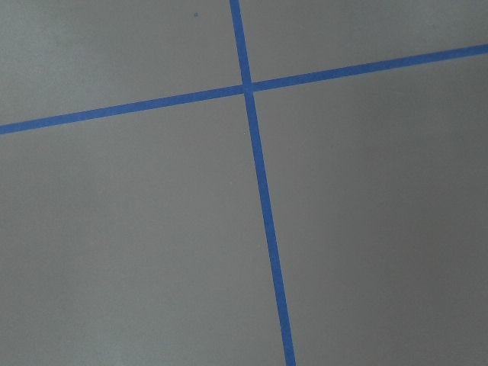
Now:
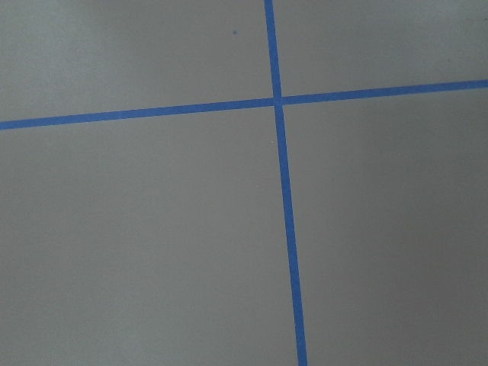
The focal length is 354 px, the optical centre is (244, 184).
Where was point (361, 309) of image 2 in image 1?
[351, 307]
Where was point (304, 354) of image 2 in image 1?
[293, 357]
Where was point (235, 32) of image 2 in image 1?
[195, 15]
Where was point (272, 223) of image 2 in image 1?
[250, 221]
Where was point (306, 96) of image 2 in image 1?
[278, 80]
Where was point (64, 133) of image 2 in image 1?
[22, 140]
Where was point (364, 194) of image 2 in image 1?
[348, 184]
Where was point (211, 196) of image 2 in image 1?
[183, 197]
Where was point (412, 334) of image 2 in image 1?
[408, 330]
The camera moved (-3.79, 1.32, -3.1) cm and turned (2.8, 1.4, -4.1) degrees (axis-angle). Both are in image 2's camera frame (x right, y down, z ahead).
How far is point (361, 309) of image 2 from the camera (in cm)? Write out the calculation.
Match in image 1: (351, 307)
Lens distortion: small
With the camera's turn undone = (351, 307) rotated by (-2.8, -1.4, 4.1) degrees = (334, 333)
Parallax in x = 334 - 361 = -27 px
Pixels from centre = 334 - 244 = 90 px
Depth = (focal length * move right - pixels from centre * move ahead) / parallax = (354 * (-3.79) - 90 * (-3.1)) / (-27) = (-1341.66 - (-279)) / (-27) = -1062.66 / (-27) = 39.4 cm
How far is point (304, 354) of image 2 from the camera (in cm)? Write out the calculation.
Match in image 1: (293, 357)
Lens distortion: small
With the camera's turn undone = (293, 357) rotated by (-2.8, -1.4, 4.1) degrees = (272, 381)
Parallax in x = 272 - 304 = -32 px
Pixels from centre = 272 - 244 = 28 px
Depth = (focal length * move right - pixels from centre * move ahead) / parallax = (354 * (-3.79) - 28 * (-3.1)) / (-32) = (-1341.66 - (-86.8)) / (-32) = -1254.86 / (-32) = 39.2 cm
